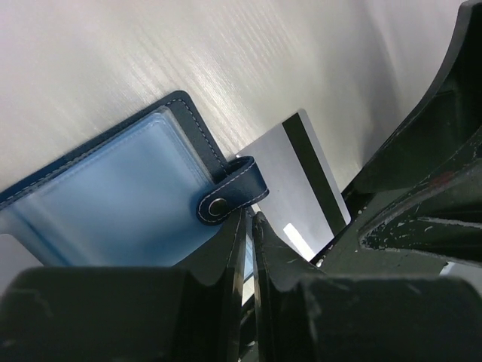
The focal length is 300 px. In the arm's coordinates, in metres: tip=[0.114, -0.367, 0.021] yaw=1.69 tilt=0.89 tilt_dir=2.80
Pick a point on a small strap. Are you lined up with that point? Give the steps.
Small strap: at (243, 188)
Where the gripper would land, going straight down: (236, 215)
Offset right in the image ≈ -0.005 m, ignoring height (the point only appears right of the landing spot because of the viewpoint)
Offset up in the image ≈ 0.017 m
Image right, in the arm's axes = (cos(yaw), sin(yaw)) = (cos(1.69), sin(1.69)) = (-0.119, 0.993)
Image up, in the arm's axes = (-sin(yaw), cos(yaw)) = (-0.993, -0.119)
Move = offset right × image right + offset up × image up = -0.005 × (-0.119, 0.993) + 0.017 × (-0.993, -0.119) = (-0.016, -0.007) m
Target = tip + move = (0.114, -0.367) + (-0.016, -0.007) = (0.098, -0.374) m
Length of the move = √((-0.016)² + (-0.007)²) = 0.017 m
Lined up (within 0.02 m)? 0.017 < 0.02, so yes
